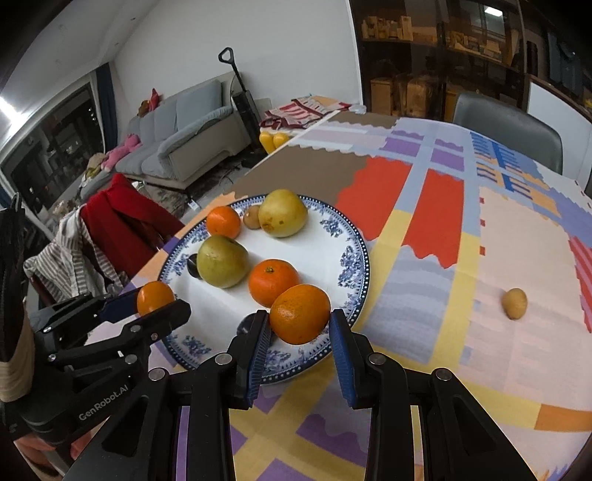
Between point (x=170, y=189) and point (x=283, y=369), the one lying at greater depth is point (x=170, y=189).
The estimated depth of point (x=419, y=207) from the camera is 24.0 centimeters.
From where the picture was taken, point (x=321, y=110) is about 116.0 centimeters away.
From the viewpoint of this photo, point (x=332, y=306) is 17.3 centimeters away.
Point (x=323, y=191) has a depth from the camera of 28.6 centimeters.
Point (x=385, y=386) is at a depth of 6.0 centimeters.
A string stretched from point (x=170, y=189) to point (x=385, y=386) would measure 241.0 centimeters.
